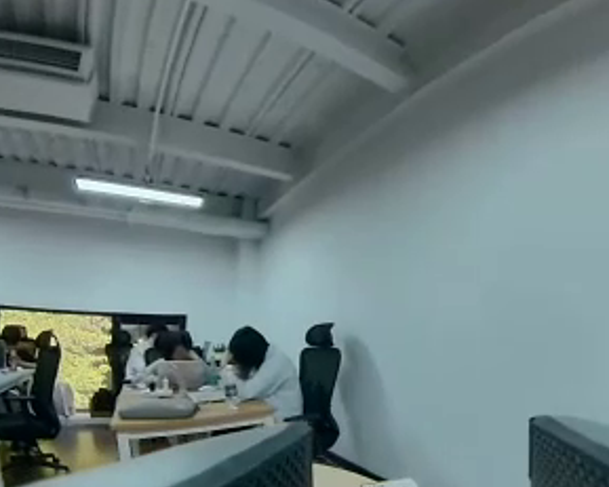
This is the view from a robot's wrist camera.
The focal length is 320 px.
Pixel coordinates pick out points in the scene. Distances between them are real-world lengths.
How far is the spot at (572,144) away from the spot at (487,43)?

About 0.72 m

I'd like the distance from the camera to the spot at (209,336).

About 4.42 m

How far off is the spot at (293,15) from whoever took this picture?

About 1.47 m

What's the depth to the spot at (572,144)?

About 0.98 m

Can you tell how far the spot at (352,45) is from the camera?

About 1.63 m

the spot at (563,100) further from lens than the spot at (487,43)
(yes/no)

No

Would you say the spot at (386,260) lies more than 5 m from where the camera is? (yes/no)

No

